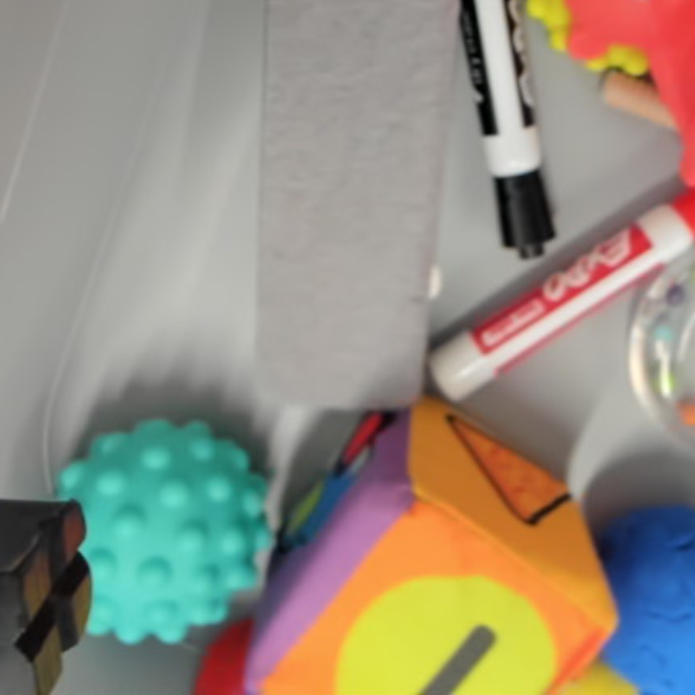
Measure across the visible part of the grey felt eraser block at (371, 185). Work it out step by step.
Real size: about 5.1 cm
Opposite edges: (262, 181), (440, 188)
Size in the image = sqrt((440 - 262)^2 + (188 - 181)^2) = 178 px
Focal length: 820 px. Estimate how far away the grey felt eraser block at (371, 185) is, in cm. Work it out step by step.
Distance = focal length * real size / size in the image = 820 * 5.1 / 178 = 23.5 cm
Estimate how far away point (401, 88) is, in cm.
22.8
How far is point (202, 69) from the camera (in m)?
0.251
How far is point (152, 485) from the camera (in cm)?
23.9
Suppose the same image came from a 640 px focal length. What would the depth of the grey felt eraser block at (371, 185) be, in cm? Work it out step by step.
Distance = focal length * real size / size in the image = 640 * 5.1 / 178 = 18.3 cm
